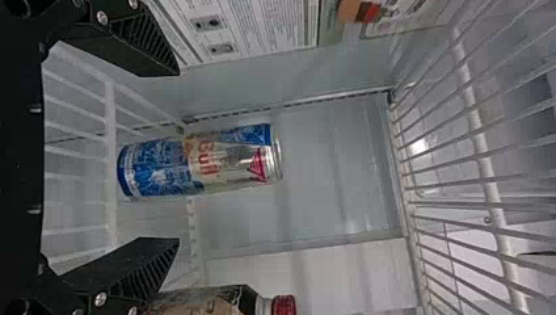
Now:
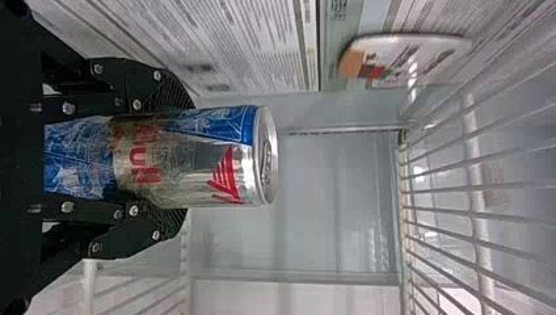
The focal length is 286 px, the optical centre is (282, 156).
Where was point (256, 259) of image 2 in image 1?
[264, 232]
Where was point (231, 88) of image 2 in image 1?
[234, 48]
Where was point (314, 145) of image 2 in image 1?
[308, 115]
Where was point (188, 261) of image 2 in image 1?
[197, 243]
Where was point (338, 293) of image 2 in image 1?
[349, 252]
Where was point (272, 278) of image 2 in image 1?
[280, 250]
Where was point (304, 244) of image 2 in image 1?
[310, 212]
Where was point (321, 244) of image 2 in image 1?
[326, 210]
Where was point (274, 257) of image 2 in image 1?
[282, 229]
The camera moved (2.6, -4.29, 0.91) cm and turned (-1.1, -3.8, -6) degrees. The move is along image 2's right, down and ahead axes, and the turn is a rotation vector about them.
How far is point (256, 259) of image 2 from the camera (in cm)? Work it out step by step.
Same point in image 1: (264, 232)
Lens distortion: small
With the camera's turn undone = (264, 232) rotated by (1.1, 3.8, 6) degrees = (276, 225)
Parallax in y = 225 - 259 = -34 px
Pixels from centre = 225 - 156 = 69 px
Depth = (focal length · move down - pixels from centre · move ahead) / parallax = (286 · (-4.29) - 69 · 0.91) / (-34) = (-1226.94 - 62.79) / (-34) = -1289.73 / (-34) = 37.9 cm
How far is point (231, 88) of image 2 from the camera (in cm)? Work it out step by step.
Same point in image 1: (234, 48)
Lens distortion: small
With the camera's turn undone = (234, 48) rotated by (1.1, 3.8, 6) degrees = (265, 39)
Parallax in y = 39 - 88 = -49 px
Pixels from centre = 39 - 156 = -117 px
Depth = (focal length · move down - pixels from centre · move ahead) / parallax = (286 · (-4.29) - (-117) · 0.91) / (-49) = (-1226.94 - (-106.47)) / (-49) = -1120.47 / (-49) = 22.9 cm
